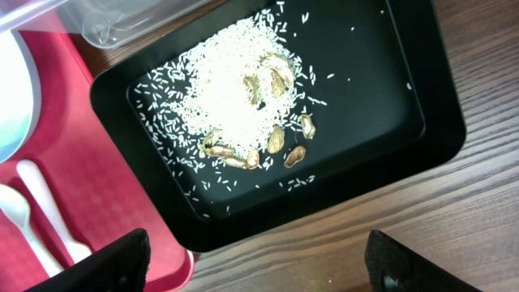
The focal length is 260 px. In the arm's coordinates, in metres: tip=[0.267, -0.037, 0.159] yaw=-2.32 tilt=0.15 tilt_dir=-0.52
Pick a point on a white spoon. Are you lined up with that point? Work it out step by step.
White spoon: pixel (15, 207)
Where the gripper would land: (263, 135)
Offset right in the image ≈ -0.275 m
Offset up in the image ≈ -0.086 m
Image right, in the arm's axes = (cos(yaw), sin(yaw)) = (cos(-2.32), sin(-2.32)) = (-0.681, -0.732)
Image up, in the arm's axes = (-sin(yaw), cos(yaw)) = (0.732, -0.681)
Move = offset right * image right + offset up * image up = -0.275 * (-0.681, -0.732) + (-0.086) * (0.732, -0.681) = (0.124, 0.260) m
New position = tip + move = (0.267, -0.037) + (0.124, 0.260) = (0.391, 0.223) m
Length of the move = sqrt(0.124^2 + 0.260^2) = 0.288 m
Lined up (within 0.02 m)? 0.288 >= 0.02, so no
